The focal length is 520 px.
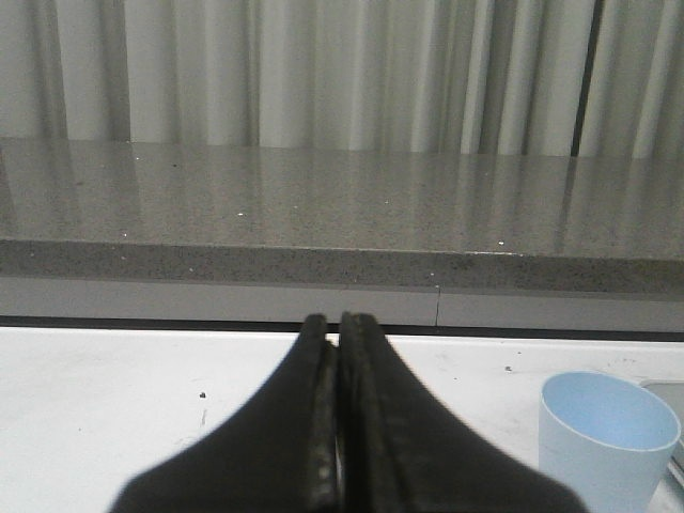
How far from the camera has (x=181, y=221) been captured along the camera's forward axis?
59.5cm

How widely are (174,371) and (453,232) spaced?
1.068 ft

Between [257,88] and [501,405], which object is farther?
[257,88]

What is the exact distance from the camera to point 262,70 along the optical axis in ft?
3.323

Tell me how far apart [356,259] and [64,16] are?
84.5 centimetres

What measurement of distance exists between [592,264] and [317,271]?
10.87 inches

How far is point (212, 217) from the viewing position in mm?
616

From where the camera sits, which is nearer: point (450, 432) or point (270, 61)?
point (450, 432)

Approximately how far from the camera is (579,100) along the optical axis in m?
1.029

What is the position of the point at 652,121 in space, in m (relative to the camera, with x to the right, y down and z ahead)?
(0.598, -0.215, 1.021)

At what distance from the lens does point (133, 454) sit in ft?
1.245

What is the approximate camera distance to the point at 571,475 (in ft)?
0.974

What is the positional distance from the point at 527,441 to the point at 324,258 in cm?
24.4

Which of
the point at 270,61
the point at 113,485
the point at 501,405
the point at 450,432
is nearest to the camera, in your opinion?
the point at 450,432

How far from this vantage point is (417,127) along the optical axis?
1035 millimetres

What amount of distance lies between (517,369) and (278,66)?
73.0 centimetres

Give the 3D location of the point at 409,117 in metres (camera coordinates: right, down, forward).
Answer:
(0.131, -0.226, 1.026)

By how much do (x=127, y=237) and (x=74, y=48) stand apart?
67.7 cm

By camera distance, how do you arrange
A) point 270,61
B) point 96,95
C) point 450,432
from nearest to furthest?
point 450,432 < point 270,61 < point 96,95

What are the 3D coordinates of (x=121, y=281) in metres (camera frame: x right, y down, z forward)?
(-0.228, 0.050, 0.544)

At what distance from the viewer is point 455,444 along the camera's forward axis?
0.219 ft

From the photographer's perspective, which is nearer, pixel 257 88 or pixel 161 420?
pixel 161 420

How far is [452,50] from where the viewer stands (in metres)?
0.997
